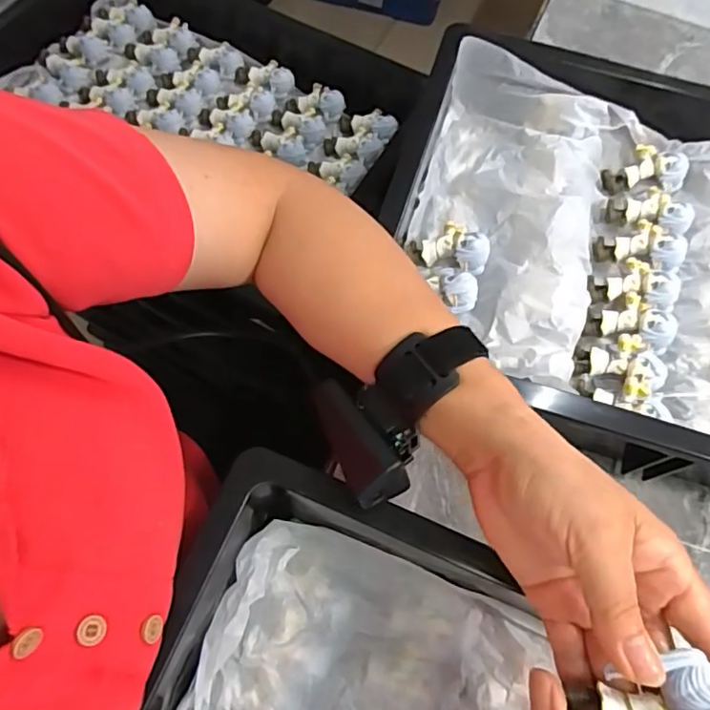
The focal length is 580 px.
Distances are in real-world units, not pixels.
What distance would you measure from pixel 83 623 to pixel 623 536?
213 mm

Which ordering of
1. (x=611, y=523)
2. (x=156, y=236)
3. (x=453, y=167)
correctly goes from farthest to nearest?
1. (x=453, y=167)
2. (x=156, y=236)
3. (x=611, y=523)

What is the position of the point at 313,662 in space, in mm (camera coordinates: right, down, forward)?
(-23, 172, 323)

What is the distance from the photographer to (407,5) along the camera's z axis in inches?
69.73

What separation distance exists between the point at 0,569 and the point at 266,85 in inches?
22.19

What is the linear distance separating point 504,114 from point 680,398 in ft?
0.849

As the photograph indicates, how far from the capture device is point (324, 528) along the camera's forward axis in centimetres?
34.8

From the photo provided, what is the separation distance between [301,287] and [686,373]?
269 millimetres

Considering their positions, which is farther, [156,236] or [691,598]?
[156,236]

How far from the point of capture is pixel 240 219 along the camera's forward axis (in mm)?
297

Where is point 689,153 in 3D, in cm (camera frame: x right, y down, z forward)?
(25.9, -15.6, 44.8)

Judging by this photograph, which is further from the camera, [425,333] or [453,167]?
[453,167]

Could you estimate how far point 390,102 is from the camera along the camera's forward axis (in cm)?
60.3

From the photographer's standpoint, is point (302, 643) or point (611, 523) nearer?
point (611, 523)

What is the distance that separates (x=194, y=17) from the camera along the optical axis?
2.210 feet

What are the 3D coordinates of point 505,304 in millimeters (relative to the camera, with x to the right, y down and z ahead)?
(101, -34, 387)

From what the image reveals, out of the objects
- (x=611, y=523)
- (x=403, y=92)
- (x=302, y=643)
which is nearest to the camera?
(x=611, y=523)

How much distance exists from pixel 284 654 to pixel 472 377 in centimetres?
19.2

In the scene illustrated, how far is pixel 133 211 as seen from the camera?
256mm

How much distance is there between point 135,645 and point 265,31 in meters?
0.623

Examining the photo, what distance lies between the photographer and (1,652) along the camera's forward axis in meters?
0.205

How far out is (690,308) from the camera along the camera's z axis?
401 millimetres

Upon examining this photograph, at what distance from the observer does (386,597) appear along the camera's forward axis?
1.113ft
